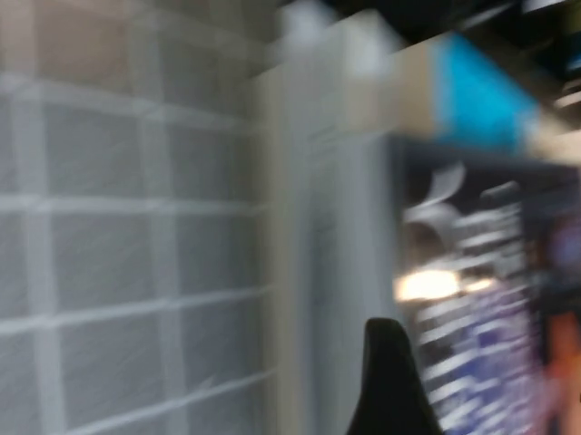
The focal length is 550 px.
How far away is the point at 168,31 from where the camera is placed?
227 millimetres

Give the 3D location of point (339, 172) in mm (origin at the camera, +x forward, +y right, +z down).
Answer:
(221, 21, -21)

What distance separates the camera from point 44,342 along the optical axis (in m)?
0.179

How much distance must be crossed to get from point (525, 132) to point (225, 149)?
0.682ft

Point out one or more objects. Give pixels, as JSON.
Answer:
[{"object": "cover", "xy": [481, 299]}]

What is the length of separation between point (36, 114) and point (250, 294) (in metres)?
0.115

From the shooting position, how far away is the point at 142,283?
207 millimetres

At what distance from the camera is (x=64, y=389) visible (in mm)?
183

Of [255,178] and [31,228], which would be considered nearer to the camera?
[31,228]

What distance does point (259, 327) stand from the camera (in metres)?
0.252

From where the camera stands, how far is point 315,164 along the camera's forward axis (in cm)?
22.7

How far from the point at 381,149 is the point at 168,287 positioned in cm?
9.9

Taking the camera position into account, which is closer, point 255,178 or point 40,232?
point 40,232

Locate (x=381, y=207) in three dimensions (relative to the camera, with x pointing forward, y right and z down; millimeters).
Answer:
(211, 36, -6)

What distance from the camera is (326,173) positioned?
224mm

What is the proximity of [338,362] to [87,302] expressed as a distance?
0.097 meters

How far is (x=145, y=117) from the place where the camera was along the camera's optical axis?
21.5 centimetres
